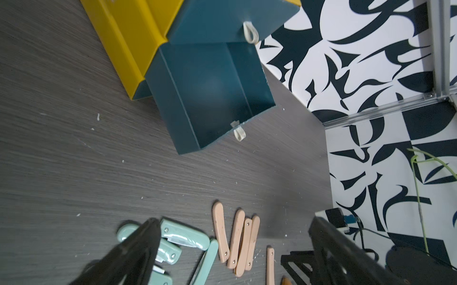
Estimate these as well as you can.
need to line the fingers up with the knife at pixel <180, 235>, which way, left or right?
Answer:
left
What's the approach distance from the fingertips to the knife at pixel <180, 235>? Write numbers in words.
Answer:
ten centimetres
